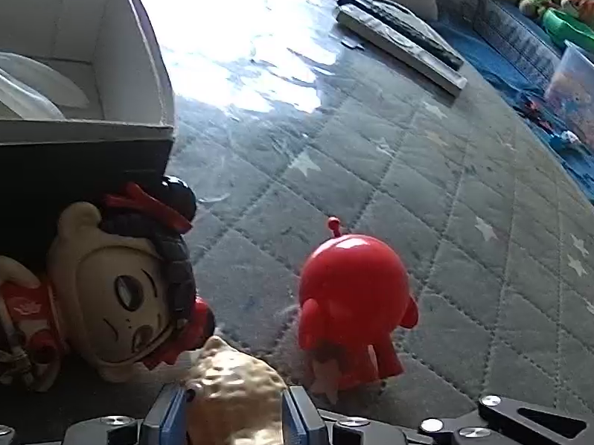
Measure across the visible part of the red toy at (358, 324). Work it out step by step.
Actual size: about 6.6 cm
Edges: (358, 234), (358, 388)
Size in the image = 388 - 234 = 154 px
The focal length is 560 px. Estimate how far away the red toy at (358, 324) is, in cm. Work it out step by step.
Depth = focal length * actual size / size in the image = 560 * 6.6 / 154 = 24.0 cm
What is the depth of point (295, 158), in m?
0.339
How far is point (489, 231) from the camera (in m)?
0.368
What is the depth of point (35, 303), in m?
0.164
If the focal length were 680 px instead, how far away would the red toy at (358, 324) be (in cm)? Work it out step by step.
Depth = focal length * actual size / size in the image = 680 * 6.6 / 154 = 29.1 cm
